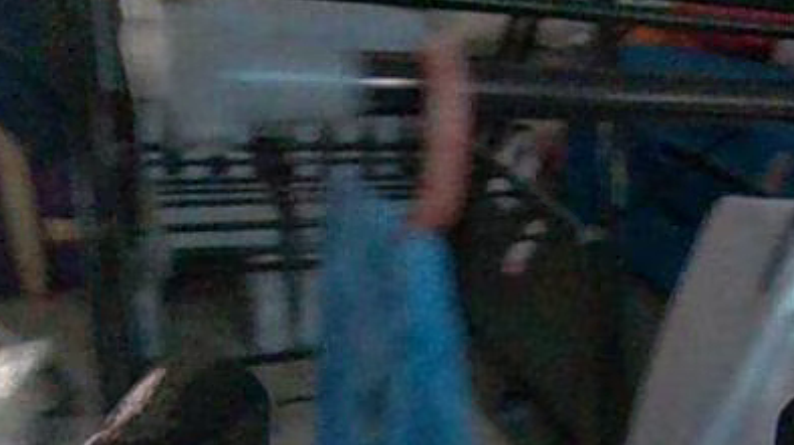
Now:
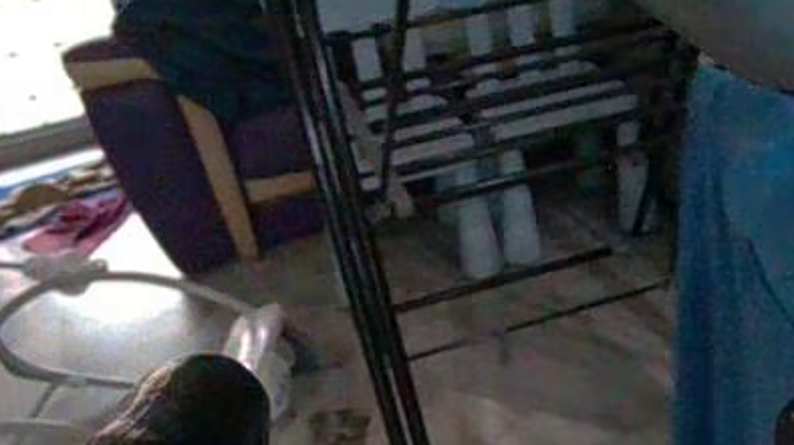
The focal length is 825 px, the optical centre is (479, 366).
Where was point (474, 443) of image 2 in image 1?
out of view
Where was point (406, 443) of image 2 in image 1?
out of view
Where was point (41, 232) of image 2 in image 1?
out of view
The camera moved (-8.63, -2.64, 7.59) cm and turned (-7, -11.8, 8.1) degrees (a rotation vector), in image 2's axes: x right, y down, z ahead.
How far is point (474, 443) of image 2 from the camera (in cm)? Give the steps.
In image 1: out of view, so can't triangulate
Depth ≈ 119.7 cm
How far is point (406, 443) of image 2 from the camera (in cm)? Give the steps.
In image 1: out of view, so can't triangulate
Depth ≈ 76.2 cm
